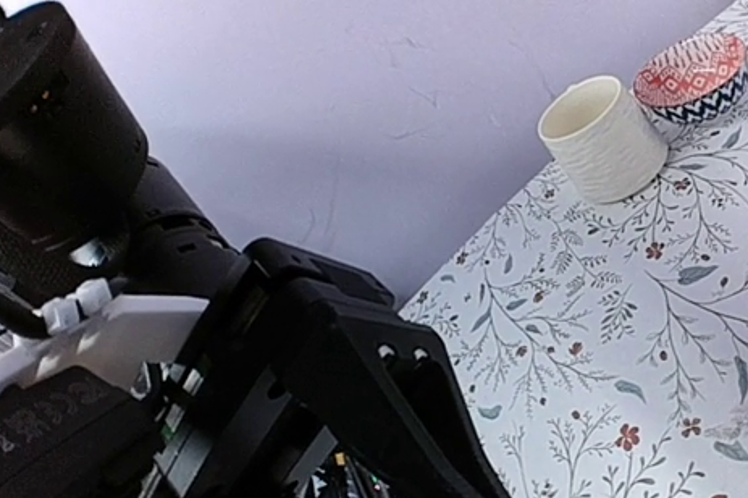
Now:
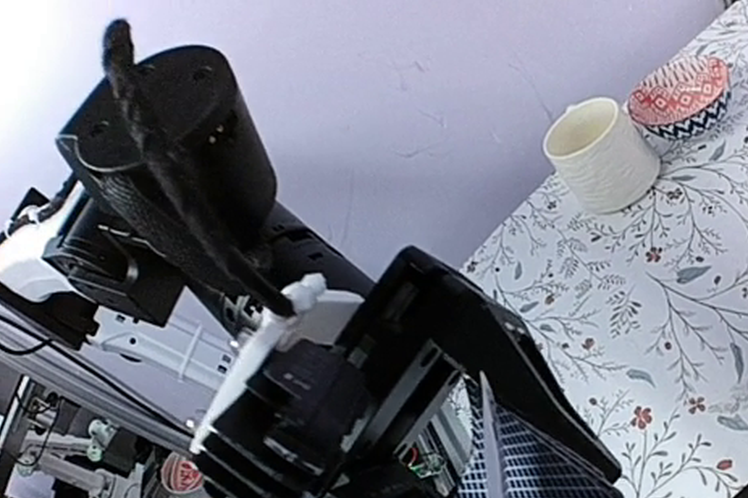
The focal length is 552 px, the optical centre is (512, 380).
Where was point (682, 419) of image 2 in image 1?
[673, 443]
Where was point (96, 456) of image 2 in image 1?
hidden
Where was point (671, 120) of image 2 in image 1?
[680, 102]
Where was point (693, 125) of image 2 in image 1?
[705, 107]
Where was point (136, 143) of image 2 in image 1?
out of view
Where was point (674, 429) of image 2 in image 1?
[663, 453]
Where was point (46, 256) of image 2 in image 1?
out of view
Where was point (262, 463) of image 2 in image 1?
moved
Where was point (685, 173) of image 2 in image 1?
[695, 162]
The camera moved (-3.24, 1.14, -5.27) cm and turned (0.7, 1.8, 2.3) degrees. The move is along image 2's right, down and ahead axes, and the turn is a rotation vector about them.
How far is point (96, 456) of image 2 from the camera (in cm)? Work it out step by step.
Match in image 1: hidden, so can't triangulate
Estimated depth ≈ 100.6 cm
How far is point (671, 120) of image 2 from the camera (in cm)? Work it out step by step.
Match in image 1: (680, 102)
Lens distortion: too large to triangulate
Estimated depth ≈ 48.2 cm
